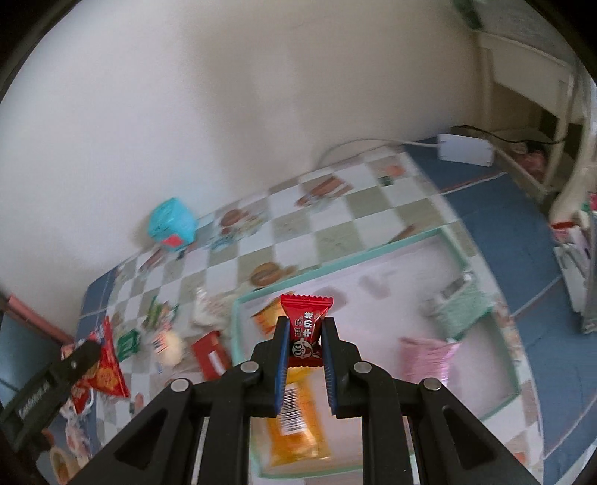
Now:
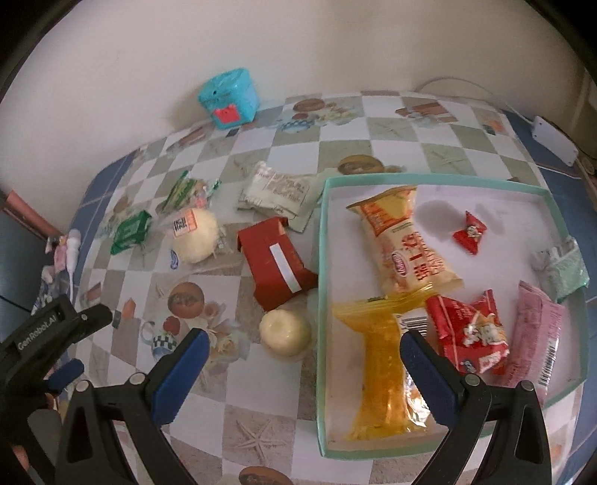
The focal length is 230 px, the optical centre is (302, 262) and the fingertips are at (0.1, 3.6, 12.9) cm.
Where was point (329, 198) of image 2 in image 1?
[240, 313]
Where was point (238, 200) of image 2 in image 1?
[190, 319]
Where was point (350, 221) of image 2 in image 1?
[253, 326]
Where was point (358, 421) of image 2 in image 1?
[271, 454]
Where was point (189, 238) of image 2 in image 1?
[164, 353]
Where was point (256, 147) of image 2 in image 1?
[198, 269]
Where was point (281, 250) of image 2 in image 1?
[217, 354]
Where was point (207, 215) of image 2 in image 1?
[172, 335]
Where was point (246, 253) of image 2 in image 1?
[199, 359]
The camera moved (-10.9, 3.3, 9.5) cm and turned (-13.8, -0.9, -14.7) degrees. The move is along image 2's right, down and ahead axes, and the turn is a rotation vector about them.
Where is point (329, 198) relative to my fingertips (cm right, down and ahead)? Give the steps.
Same point in image 1: (240, 313)
Lens distortion: small
Without the rotation = (240, 313) rotated by (13.8, 0.9, 14.7) degrees = (241, 241)
Shift in x = 241 − 329 = -88 px
Pixels from centre = 241 − 302 = -61 px
Depth = (focal length × move right − pixels from centre × move ahead) ÷ shift = (230 × (-10.9) − (-61) × 9.5) ÷ (-88) = (-2507 − (-579.5)) ÷ (-88) = -1927.5 ÷ (-88) = 21.9 cm
Right of the camera ≈ 2.6 cm
Down from the camera ≈ -6.3 cm
From the fingertips = (right, down, depth) − fingertips = (2.6, -6.3, 21.9) − (0.1, 3.6, 12.9) = (2.5, -9.9, 9.0) cm
Between the fingers? no
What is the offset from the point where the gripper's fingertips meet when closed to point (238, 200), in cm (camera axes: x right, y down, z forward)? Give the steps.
Same point in image 1: (190, 319)
Lens distortion: too large to triangulate
Depth ≈ 23.8 cm
Right of the camera ≈ -6.9 cm
Down from the camera ≈ -6.8 cm
From the fingertips = (right, down, depth) − fingertips = (-6.9, -6.8, 23.8) − (0.1, 3.6, 12.9) = (-7.0, -10.4, 10.9) cm
Between the fingers? no
